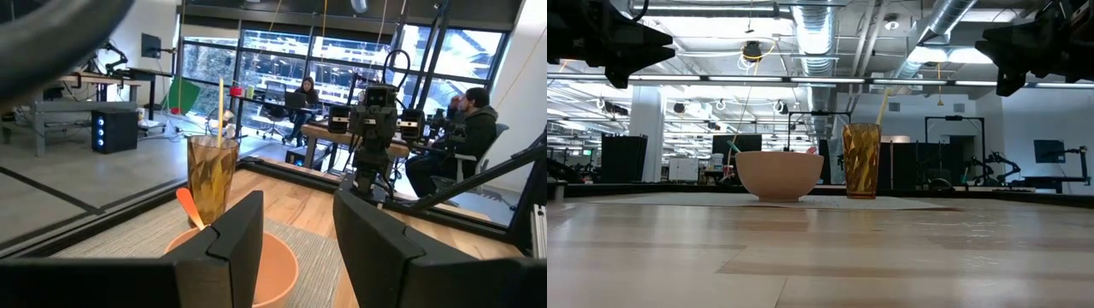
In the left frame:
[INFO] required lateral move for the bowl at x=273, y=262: Left.
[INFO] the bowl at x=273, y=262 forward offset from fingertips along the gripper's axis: 7.0 in.
